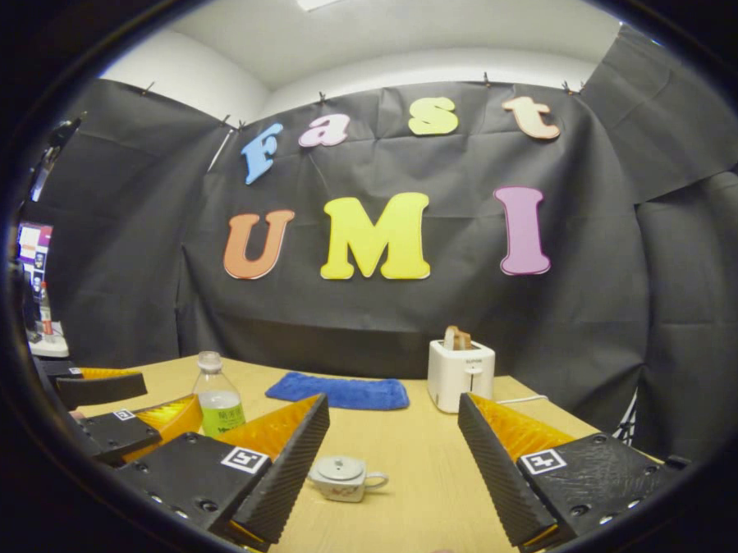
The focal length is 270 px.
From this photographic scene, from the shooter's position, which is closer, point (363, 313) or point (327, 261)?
point (363, 313)

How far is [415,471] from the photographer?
0.276m

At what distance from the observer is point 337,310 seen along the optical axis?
811 mm

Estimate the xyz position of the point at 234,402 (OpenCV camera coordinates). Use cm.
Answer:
(-15.6, 15.6, 23.2)

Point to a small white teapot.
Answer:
(341,478)

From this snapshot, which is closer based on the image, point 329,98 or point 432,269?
point 432,269

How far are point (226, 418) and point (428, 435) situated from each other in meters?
0.361

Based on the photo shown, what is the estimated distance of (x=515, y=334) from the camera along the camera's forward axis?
2.179 ft

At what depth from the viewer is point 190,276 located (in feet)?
3.367

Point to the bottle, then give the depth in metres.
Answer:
(217, 395), 0.222 metres

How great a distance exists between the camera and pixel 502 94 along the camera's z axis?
0.825 metres

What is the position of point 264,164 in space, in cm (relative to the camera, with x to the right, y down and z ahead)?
(-51.4, -60.4, 107.8)

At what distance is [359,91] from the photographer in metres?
1.073

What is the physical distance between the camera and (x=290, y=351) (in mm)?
829

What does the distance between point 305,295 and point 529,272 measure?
2.314ft

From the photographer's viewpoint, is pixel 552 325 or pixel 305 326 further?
pixel 305 326

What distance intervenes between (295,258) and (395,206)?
0.398 meters

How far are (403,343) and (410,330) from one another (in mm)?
51

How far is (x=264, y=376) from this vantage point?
0.725 meters
